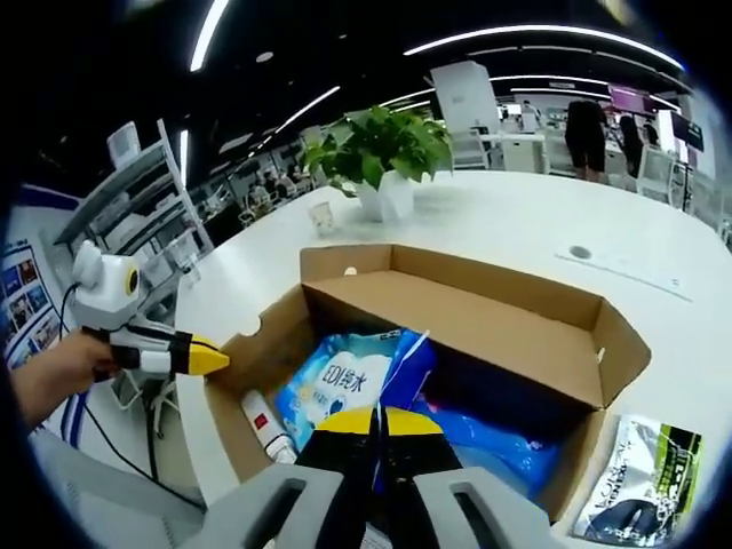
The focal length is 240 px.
i need the depth for point (252,217)
(A) 184.0 in (B) 339.6 in
A
What distance separates point (307,404) from point (288,458)?
(A) 1.0 in (B) 4.0 in (C) 2.6 in (D) 1.6 in
C
How far is point (349,134) from where the picture was taken?
(A) 65.0 in (B) 7.8 in (C) 32.1 in (D) 15.8 in
D
What distance is point (476,118) from the camera at?
(A) 88.7 in (B) 148.9 in
B
